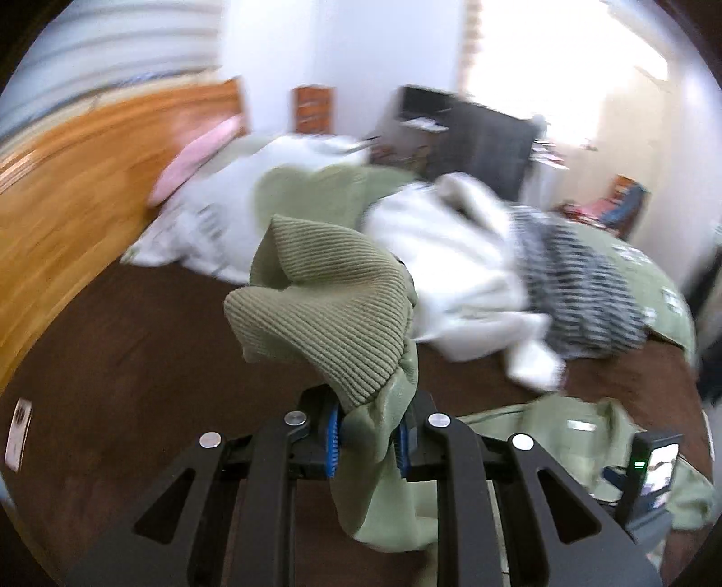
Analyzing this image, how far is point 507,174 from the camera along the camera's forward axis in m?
1.071

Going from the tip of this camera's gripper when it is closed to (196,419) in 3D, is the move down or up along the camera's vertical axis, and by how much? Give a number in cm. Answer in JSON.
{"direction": "down", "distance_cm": 14.2}

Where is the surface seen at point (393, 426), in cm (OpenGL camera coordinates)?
(1.0, -4.1, -8.3)

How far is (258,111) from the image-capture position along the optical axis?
1160 mm

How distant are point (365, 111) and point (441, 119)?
23.03 inches

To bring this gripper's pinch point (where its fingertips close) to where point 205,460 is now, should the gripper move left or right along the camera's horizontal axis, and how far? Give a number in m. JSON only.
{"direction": "left", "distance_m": 0.044}

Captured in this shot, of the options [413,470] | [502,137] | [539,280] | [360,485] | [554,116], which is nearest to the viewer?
[413,470]

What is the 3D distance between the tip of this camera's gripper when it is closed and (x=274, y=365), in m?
0.333

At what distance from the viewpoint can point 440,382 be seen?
1.401 feet

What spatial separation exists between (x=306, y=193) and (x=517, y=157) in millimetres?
1037

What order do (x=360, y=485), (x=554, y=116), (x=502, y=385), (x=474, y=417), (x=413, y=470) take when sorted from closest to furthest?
1. (x=413, y=470)
2. (x=360, y=485)
3. (x=474, y=417)
4. (x=502, y=385)
5. (x=554, y=116)

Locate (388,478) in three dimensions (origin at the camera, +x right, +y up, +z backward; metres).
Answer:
(0.012, -0.083, -0.109)

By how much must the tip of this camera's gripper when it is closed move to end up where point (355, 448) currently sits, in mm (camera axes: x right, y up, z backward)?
(-2, -18, 42)

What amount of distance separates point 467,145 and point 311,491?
4.215 feet

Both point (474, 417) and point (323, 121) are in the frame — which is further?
point (323, 121)

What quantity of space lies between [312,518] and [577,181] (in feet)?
7.858

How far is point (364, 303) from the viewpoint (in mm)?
96

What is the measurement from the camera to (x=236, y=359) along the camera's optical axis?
42.1 cm

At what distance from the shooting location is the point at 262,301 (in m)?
0.098

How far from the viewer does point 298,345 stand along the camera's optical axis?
8.8 cm

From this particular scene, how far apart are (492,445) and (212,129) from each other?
2.749 feet

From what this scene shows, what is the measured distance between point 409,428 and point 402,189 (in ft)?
2.126

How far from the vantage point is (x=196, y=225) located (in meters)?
0.560

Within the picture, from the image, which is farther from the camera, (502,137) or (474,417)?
(502,137)

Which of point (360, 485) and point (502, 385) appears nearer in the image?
point (360, 485)

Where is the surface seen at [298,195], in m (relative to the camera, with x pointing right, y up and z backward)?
(-0.137, 0.221, -0.552)

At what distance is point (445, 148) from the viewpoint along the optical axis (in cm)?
106.5
